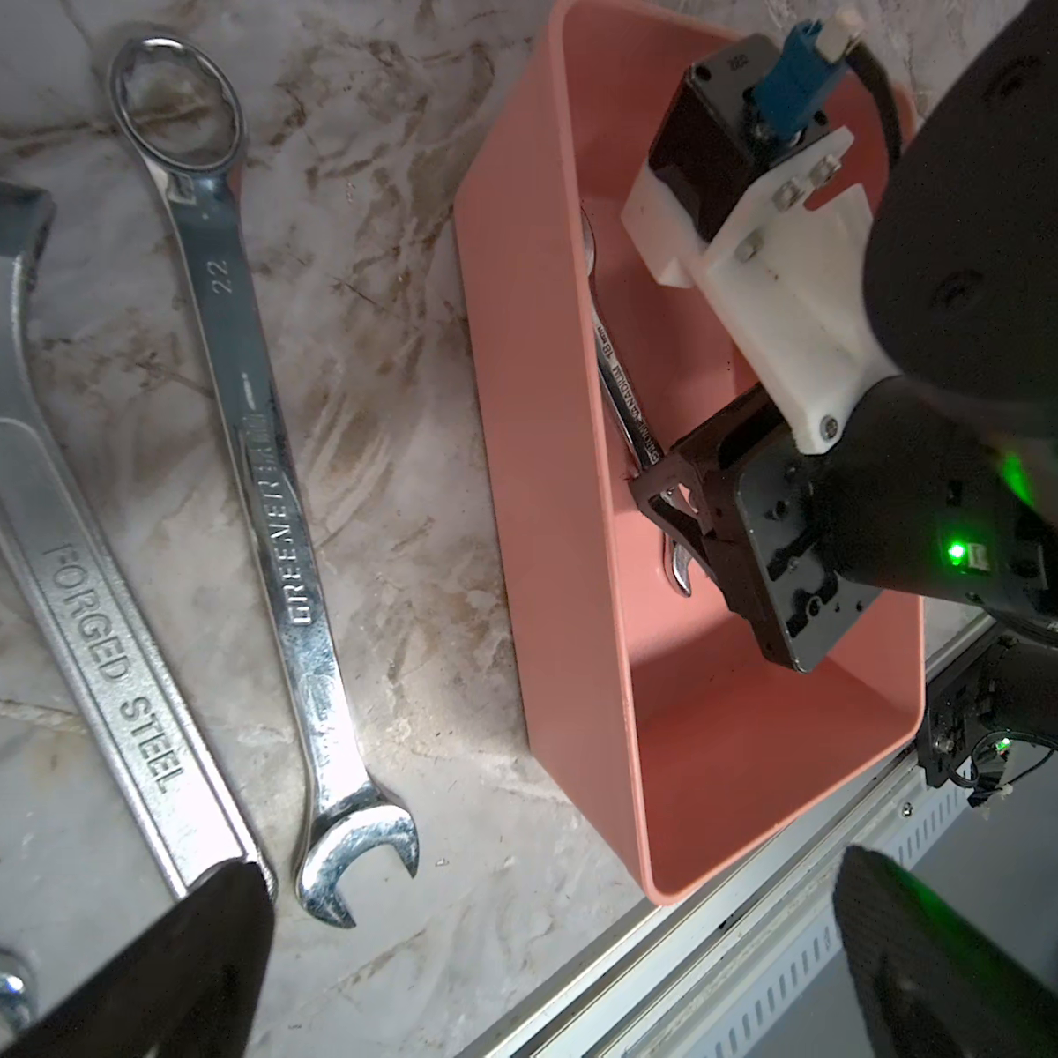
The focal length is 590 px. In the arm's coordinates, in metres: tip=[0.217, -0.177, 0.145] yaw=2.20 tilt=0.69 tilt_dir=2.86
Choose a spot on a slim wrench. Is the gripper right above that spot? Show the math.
Slim wrench: at (355, 821)
Spot straight below the gripper: (346, 678)
Gap right in the image ≈ 0.001 m
Gap up in the image ≈ -0.048 m
Image right, in the arm's axes = (cos(yaw), sin(yaw)) = (cos(2.20), sin(2.20)) = (-0.589, 0.808)
Image up, in the arm's axes = (-sin(yaw), cos(yaw)) = (-0.808, -0.589)
Move = gap right × image right + gap up × image up = 0.001 × (-0.589, 0.808) + (-0.048) × (-0.808, -0.589) = (0.038, 0.029) m
Target = tip + move = (0.217, -0.177) + (0.038, 0.029) = (0.255, -0.148) m
Length of the move = √(0.038² + 0.029²) = 0.048 m
Lined up (within 0.02 m)? 0.048 ≥ 0.02, so no
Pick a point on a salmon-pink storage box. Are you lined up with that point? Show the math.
Salmon-pink storage box: at (690, 743)
Spot straight below the gripper: (346, 678)
Gap right in the image ≈ 0.137 m
Gap up in the image ≈ -0.041 m
Image right, in the arm's axes = (cos(yaw), sin(yaw)) = (cos(2.20), sin(2.20)) = (-0.589, 0.808)
Image up, in the arm's axes = (-sin(yaw), cos(yaw)) = (-0.808, -0.589)
Move = gap right × image right + gap up × image up = 0.137 × (-0.589, 0.808) + (-0.041) × (-0.808, -0.589) = (-0.048, 0.135) m
Target = tip + move = (0.217, -0.177) + (-0.048, 0.135) = (0.169, -0.042) m
Length of the move = √((-0.048)² + 0.135²) = 0.143 m
Lined up (within 0.02 m)? 0.143 ≥ 0.02, so no
